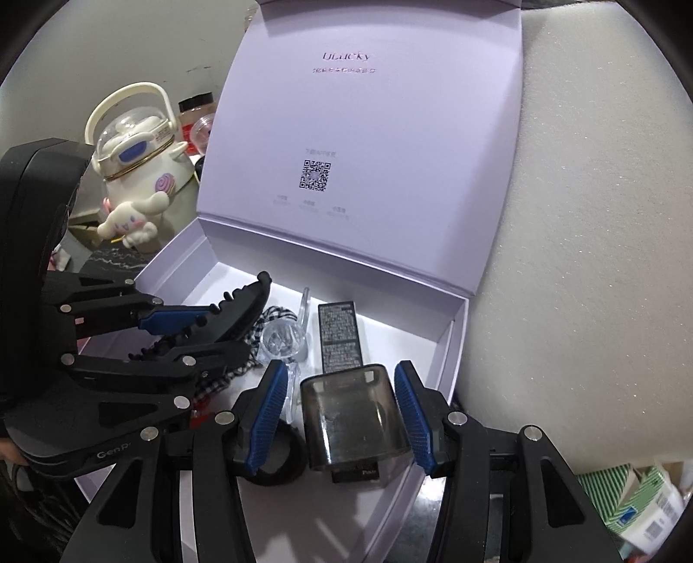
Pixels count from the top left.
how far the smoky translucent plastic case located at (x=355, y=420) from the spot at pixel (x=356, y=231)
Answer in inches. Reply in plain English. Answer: ~4.1in
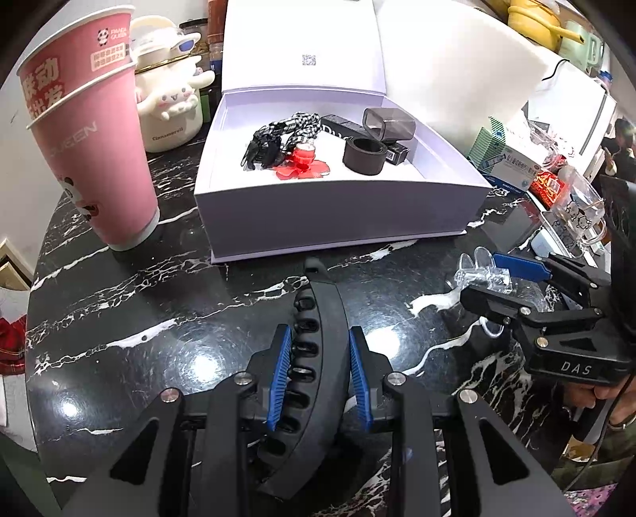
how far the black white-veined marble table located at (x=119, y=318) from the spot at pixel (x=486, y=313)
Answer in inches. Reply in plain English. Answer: ~9.5in
